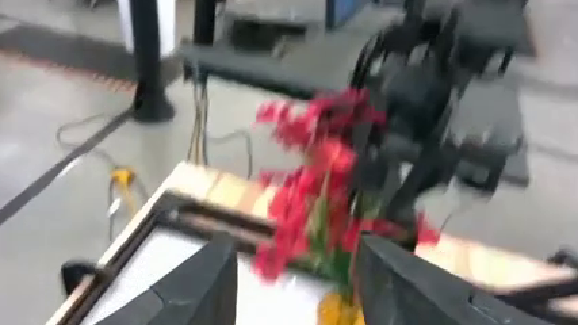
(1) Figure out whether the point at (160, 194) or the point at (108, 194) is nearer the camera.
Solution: The point at (160, 194).
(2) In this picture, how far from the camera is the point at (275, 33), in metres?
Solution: Approximately 1.07 metres.
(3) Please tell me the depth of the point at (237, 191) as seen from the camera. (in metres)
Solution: Approximately 0.83 metres.
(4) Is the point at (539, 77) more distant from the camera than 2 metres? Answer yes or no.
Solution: Yes.
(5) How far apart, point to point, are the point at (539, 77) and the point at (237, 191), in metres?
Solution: Approximately 3.64 metres.
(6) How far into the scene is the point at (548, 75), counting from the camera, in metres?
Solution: Approximately 3.73 metres.
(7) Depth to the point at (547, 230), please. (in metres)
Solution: Approximately 2.20 metres.
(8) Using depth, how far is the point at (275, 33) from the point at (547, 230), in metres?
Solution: Approximately 1.83 metres.
